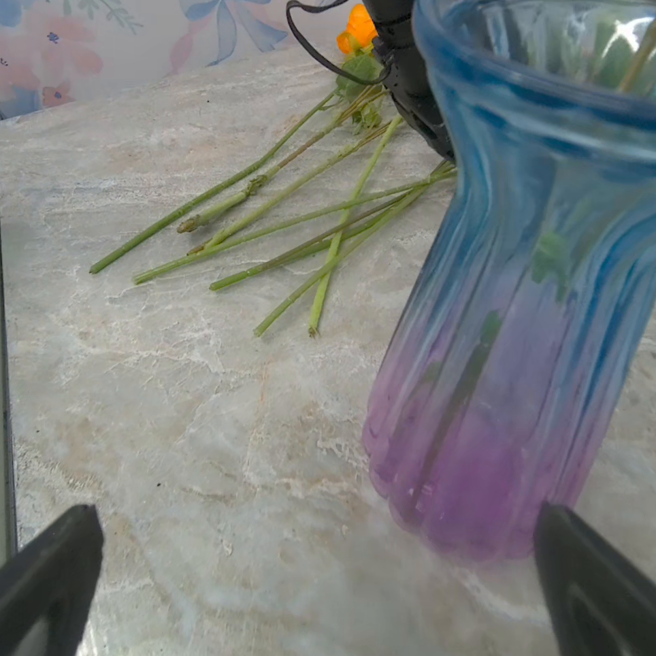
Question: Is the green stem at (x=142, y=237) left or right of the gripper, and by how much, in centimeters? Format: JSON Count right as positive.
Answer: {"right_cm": -14.7}

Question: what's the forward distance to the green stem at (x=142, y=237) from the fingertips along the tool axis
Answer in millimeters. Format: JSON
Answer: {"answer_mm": 307}

